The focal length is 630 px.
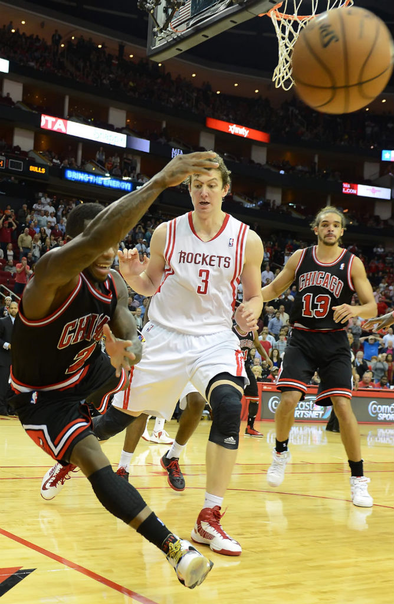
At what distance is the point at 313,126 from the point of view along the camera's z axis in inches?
1373

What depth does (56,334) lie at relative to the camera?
2.89 m

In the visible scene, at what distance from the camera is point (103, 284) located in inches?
120

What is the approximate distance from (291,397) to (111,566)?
8.45 feet

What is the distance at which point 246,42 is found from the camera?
3319 cm

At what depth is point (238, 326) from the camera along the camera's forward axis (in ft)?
13.0

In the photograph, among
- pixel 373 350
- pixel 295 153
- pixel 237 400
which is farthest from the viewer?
pixel 295 153

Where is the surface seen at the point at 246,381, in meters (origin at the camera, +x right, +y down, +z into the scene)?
(0.31, 0.50, 3.94)

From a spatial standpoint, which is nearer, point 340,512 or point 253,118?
point 340,512

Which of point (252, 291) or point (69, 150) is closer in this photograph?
point (252, 291)

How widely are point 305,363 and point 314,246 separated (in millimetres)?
1116

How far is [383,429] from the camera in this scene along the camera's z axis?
47.5ft

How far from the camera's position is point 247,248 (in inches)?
168

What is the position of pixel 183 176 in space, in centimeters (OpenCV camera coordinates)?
(-6, -53, 267)

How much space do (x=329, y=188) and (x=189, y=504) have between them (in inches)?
1232

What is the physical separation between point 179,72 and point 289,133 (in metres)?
6.81

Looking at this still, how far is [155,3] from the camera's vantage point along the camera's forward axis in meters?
9.03

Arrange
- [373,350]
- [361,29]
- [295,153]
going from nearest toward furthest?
[361,29]
[373,350]
[295,153]

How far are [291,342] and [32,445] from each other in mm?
3684

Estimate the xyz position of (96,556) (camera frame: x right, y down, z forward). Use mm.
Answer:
(-517, 1308, 3256)

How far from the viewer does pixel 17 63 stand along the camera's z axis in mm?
25672

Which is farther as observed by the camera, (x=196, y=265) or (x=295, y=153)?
(x=295, y=153)

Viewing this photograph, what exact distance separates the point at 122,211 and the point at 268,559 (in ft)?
6.75
